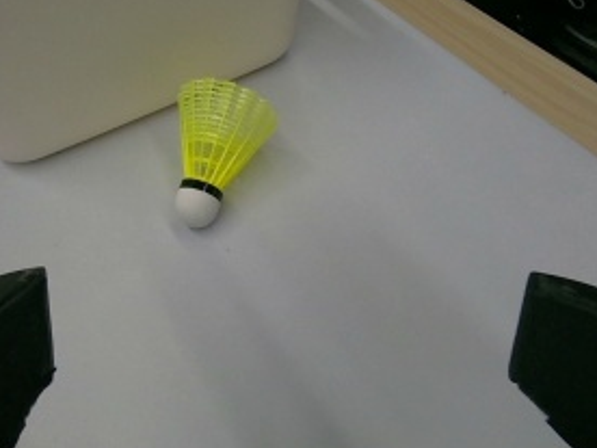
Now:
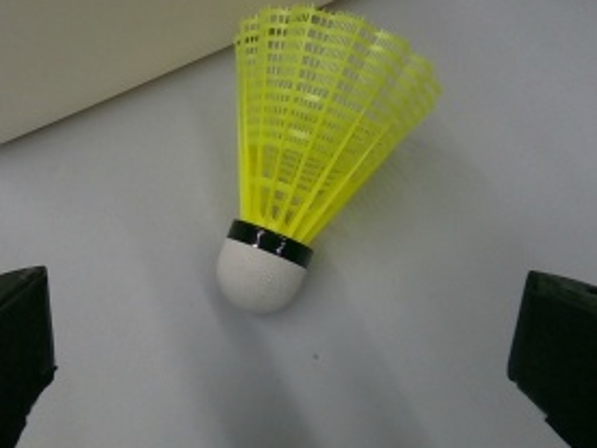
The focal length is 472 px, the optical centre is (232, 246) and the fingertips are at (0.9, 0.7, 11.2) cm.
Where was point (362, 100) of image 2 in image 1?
[238, 117]
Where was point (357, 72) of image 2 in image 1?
[235, 105]
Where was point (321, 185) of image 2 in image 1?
[223, 158]
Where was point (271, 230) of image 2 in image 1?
[201, 180]
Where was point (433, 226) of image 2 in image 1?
[285, 186]
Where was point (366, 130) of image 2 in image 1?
[242, 132]
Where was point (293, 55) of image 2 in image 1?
[205, 99]
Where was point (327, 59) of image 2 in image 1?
[221, 100]
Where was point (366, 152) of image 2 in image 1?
[243, 143]
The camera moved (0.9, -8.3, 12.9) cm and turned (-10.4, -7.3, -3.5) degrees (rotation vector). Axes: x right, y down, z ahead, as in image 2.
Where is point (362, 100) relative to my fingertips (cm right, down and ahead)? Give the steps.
Match in image 1: (238, 117)
Lens distortion: small
Without the rotation = (238, 117) rotated by (10.4, 7.3, 3.5) degrees = (313, 19)
Shift in y = 19 - 100 = -81 px
Pixels from centre = 19 - 246 = -227 px
Depth = (focal length × move down - pixels from centre × move ahead) / shift = (472 × (-8.3) - (-227) × 12.9) / (-81) = (-3917.6 - (-2928.3)) / (-81) = -989.3 / (-81) = 12.2 cm
Right of the camera = (x - centre x) × depth / focal length = (362 - 232) × 12.2 / 472 = 3.4 cm
Down from the camera = (y - centre y) × depth / focal length = (100 - 246) × 12.2 / 472 = -3.8 cm
From the fingertips = (right, down, depth) - fingertips = (3.4, -3.8, 12.2) - (0.9, 0.7, 11.2) = (2.5, -4.5, 1.0) cm
If I closed now, would that point be between the fingertips? no
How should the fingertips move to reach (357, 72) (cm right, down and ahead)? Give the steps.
Match in image 1: (235, 105)
Lens distortion: small
Without the rotation = (235, 105) rotated by (10.4, 7.3, 3.5) degrees = (310, 5)
Shift in y = 5 - 72 = -67 px
Pixels from centre = 5 - 246 = -241 px
Depth = (focal length × move down - pixels from centre × move ahead) / shift = (472 × (-8.3) - (-241) × 12.9) / (-67) = (-3917.6 - (-3108.9)) / (-67) = -808.7 / (-67) = 12.1 cm
Right of the camera = (x - centre x) × depth / focal length = (357 - 232) × 12.1 / 472 = 3.2 cm
Down from the camera = (y - centre y) × depth / focal length = (72 - 246) × 12.1 / 472 = -4.5 cm
From the fingertips = (right, down, depth) - fingertips = (3.2, -4.5, 12.1) - (0.9, 0.7, 11.2) = (2.3, -5.2, 0.9) cm
If I closed now, would that point be between the fingertips? no
